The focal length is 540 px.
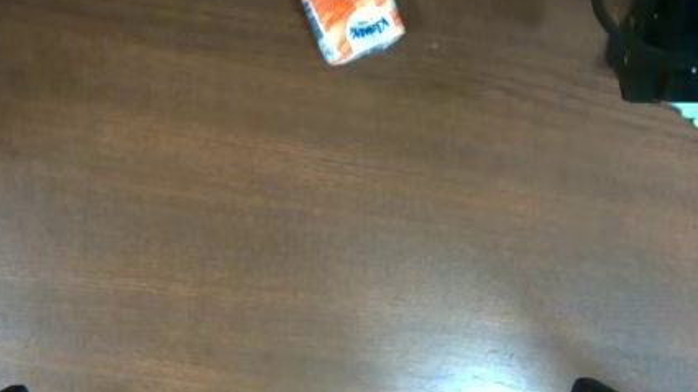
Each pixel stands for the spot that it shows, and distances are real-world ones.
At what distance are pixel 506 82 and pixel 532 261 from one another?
14.0 centimetres

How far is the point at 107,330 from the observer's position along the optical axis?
0.357 meters

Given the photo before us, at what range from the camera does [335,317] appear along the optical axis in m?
0.395

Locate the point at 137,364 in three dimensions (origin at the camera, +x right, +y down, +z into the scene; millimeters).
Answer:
(-151, 121, 363)

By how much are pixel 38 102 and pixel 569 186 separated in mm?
390

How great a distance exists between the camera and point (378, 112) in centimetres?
39.1

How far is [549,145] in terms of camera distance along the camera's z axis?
425 mm

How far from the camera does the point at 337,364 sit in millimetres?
398

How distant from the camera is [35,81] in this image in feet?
1.098

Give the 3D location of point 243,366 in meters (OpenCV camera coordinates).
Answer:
(-0.078, 0.126, 0.382)

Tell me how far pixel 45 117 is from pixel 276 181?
15.9 centimetres

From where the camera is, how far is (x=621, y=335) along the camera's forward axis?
454mm

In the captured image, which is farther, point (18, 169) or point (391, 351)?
point (391, 351)

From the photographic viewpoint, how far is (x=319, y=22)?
0.354 m

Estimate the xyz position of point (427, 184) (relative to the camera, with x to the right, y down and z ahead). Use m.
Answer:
(0.057, -0.008, 0.404)

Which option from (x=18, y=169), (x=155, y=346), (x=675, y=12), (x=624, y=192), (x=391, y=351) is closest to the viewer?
(x=675, y=12)

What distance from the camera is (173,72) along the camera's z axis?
35.5cm

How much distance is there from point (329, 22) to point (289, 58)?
0.125 ft

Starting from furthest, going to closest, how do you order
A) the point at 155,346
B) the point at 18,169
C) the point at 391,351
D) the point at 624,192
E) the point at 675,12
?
the point at 624,192 → the point at 391,351 → the point at 155,346 → the point at 18,169 → the point at 675,12

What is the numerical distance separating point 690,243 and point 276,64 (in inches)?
14.53

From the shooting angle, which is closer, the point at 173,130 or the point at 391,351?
the point at 173,130

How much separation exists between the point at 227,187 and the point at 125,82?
0.097 metres

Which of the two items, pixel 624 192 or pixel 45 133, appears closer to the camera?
pixel 45 133
